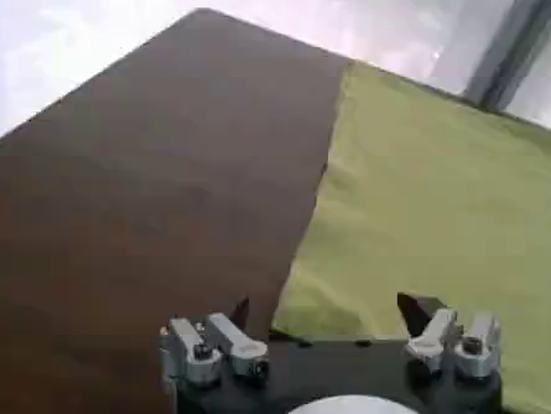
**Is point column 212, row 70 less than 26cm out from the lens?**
no

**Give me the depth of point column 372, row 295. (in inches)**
around 10.6in

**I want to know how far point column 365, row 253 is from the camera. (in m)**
around 0.301m

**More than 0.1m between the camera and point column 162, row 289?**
yes

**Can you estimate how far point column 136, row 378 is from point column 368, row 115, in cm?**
around 38.6cm

